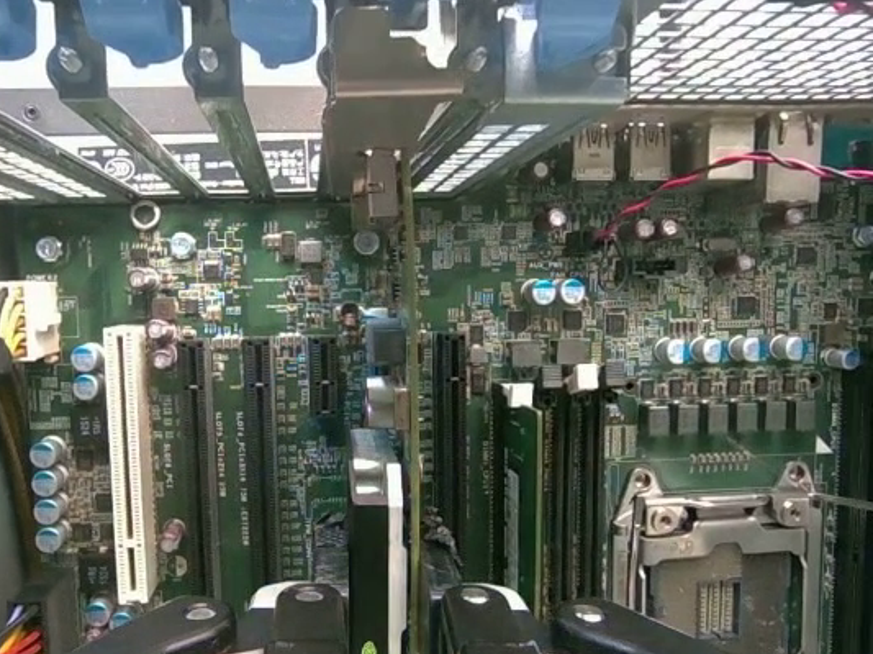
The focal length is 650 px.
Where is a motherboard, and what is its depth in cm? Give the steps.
Location: (631, 394)
Edge pixels: (29, 393), (839, 436)
Span in pixels = sqrt((839 - 29)**2 + (436 - 393)**2) = 811 px
Actual span ~ 27.4 cm
Depth = focal length * actual span / span in pixels = 650 * 27.4 / 811 = 22.0 cm
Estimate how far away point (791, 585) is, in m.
0.225
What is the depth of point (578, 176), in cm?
19.6
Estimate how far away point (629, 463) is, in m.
0.219
